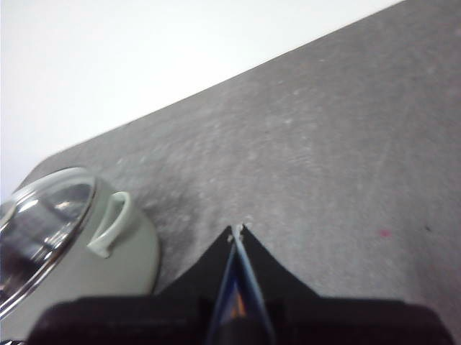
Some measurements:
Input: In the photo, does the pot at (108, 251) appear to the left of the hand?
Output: yes
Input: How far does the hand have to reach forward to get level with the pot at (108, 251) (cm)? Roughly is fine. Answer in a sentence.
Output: To be level with the pot at (108, 251), the gripper must still advance 16 centimeters.
